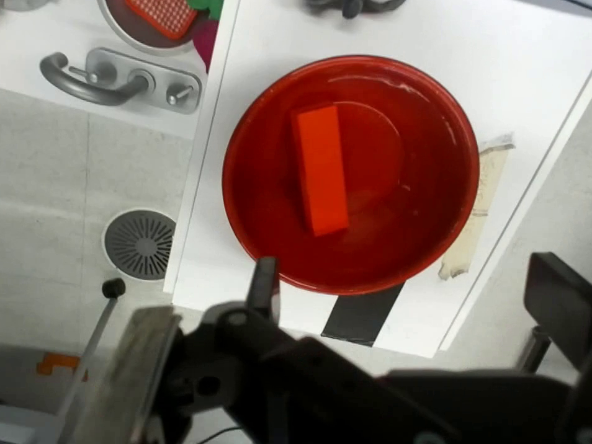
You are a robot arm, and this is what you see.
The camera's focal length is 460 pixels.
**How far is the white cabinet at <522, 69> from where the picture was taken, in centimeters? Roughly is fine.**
30 centimeters

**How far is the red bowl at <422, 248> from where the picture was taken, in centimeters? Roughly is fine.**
30 centimeters

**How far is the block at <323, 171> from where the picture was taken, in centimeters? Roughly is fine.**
30 centimeters

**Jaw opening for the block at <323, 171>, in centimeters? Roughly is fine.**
3 centimeters

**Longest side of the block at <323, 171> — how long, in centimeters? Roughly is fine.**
8 centimeters

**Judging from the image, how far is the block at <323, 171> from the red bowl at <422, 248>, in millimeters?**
84 millimeters

